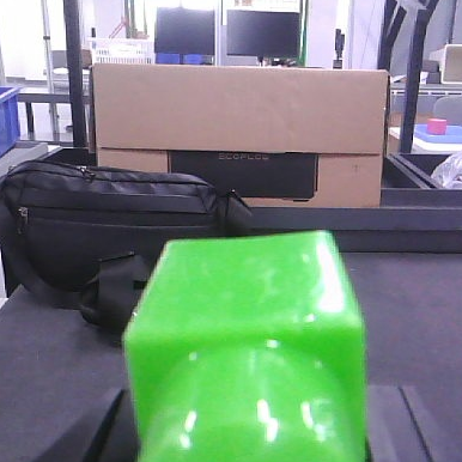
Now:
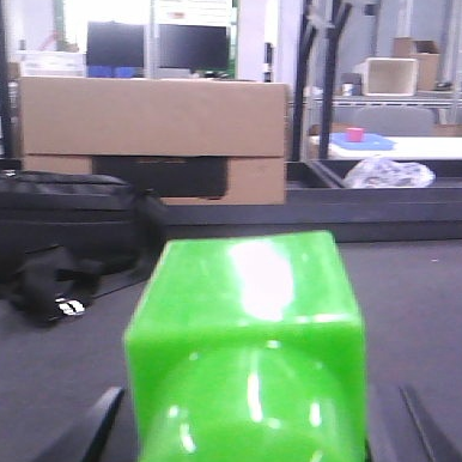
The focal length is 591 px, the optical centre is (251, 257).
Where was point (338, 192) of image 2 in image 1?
[432, 193]
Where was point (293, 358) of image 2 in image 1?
moved
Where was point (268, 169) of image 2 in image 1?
[364, 168]
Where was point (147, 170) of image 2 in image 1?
[228, 167]
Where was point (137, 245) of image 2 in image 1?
hidden
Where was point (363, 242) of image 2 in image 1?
out of view
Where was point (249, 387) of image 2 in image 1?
moved
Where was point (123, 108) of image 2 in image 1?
[205, 98]
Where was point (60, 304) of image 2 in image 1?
hidden
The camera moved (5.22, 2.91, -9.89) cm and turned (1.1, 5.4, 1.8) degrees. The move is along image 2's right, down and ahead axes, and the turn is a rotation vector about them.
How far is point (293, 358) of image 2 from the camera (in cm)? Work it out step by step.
Match in image 1: it moved, so can't triangulate
Depth ≈ 9.3 cm
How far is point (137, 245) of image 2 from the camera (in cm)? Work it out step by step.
Match in image 1: hidden, so can't triangulate
Depth ≈ 91.6 cm
